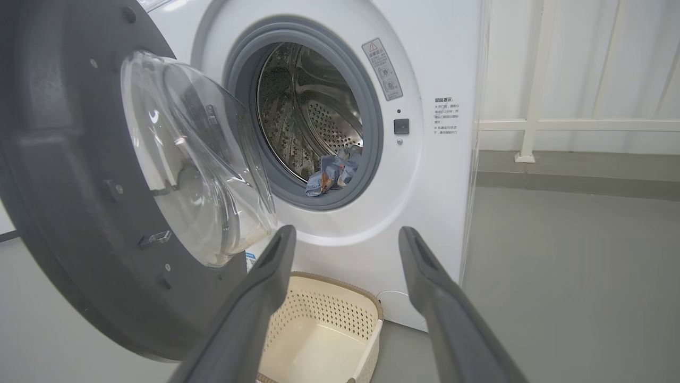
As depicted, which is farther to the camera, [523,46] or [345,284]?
[523,46]

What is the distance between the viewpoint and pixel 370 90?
1.229ft

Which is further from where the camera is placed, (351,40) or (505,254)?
(505,254)

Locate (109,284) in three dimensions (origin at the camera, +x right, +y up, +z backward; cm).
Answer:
(-15.3, -6.1, -16.9)

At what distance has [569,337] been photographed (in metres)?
0.495

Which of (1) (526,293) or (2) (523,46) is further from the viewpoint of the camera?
(2) (523,46)

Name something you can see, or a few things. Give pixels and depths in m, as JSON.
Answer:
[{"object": "clothes", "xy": [332, 173], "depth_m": 0.583}]

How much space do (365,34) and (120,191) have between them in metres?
0.326

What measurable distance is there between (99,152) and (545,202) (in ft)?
3.776

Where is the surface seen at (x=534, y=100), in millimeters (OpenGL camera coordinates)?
(714, 334, -904)

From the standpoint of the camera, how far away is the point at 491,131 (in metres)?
1.051

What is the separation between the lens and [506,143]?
1057mm

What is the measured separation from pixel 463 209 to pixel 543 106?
873 millimetres

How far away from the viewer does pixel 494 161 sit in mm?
1051

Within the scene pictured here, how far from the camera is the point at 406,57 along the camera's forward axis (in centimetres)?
33.0

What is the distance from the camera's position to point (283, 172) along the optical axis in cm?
60.4

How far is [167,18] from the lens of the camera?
43.6cm

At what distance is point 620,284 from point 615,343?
0.595 feet
